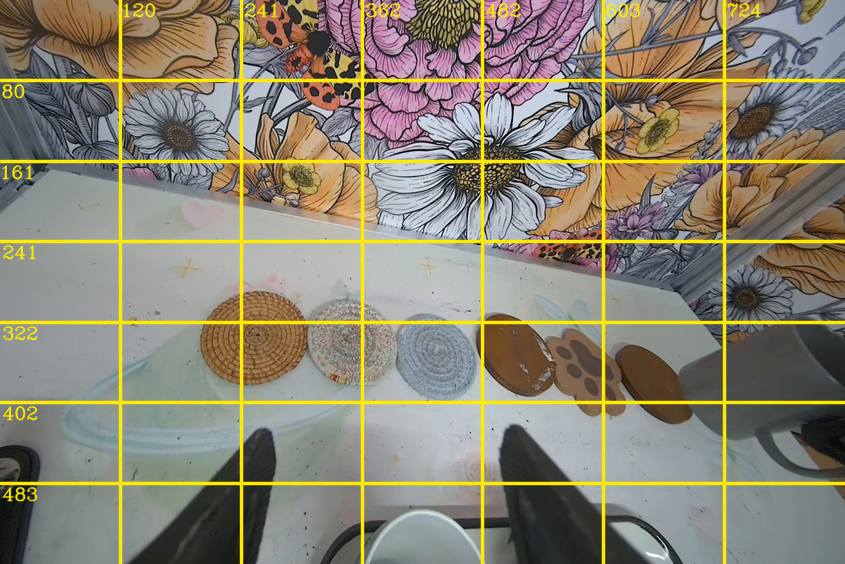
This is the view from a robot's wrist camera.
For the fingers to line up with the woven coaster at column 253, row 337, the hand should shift 14 centimeters to the left.
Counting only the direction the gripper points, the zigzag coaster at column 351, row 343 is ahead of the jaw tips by 24 centimeters.
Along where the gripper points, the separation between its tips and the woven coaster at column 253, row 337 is 22 centimeters.
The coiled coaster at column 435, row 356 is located 32 centimeters from the end effector's fingertips.
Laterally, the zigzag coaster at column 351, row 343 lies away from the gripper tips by 4 centimeters to the left.
